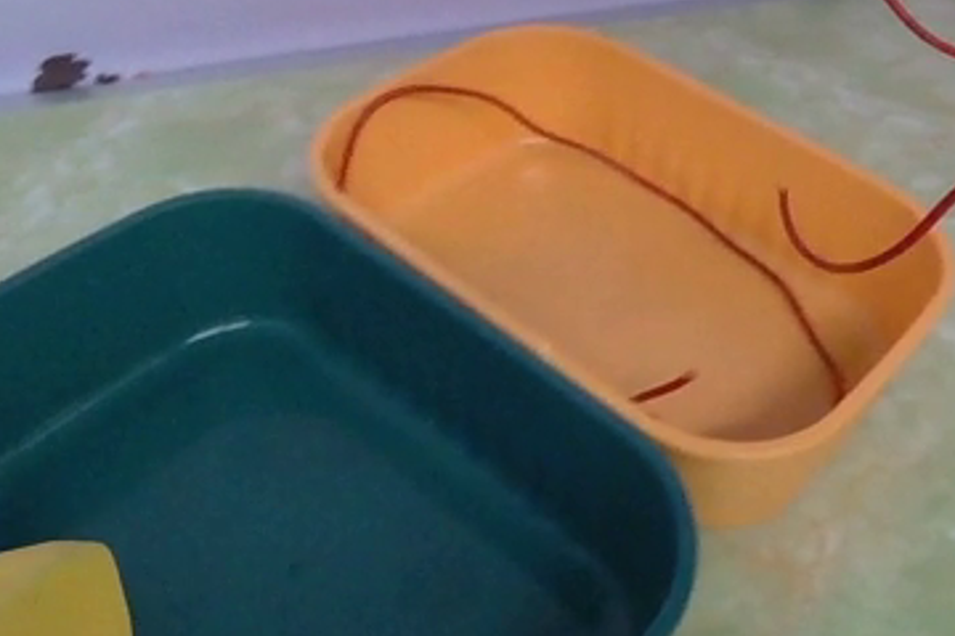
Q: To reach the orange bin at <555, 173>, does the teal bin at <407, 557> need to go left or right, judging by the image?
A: Right
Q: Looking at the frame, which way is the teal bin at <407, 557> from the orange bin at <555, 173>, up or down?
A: Down
